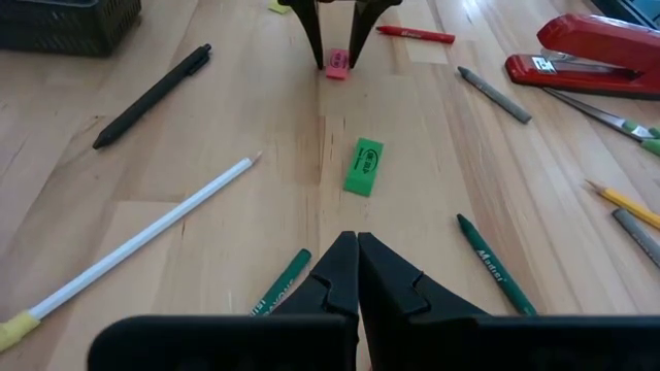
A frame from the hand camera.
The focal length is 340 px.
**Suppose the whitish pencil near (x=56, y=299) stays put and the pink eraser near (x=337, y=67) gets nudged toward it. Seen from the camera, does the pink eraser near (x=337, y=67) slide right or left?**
Left

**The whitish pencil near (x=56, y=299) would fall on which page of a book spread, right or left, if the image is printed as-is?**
Left

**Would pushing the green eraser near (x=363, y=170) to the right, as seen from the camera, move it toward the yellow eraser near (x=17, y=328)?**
No

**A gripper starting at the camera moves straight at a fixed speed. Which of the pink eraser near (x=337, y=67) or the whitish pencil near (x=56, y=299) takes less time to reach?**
The whitish pencil

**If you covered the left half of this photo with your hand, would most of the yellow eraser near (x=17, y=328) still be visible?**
No

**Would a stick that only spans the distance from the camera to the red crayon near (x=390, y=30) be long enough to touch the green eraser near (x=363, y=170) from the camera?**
Yes

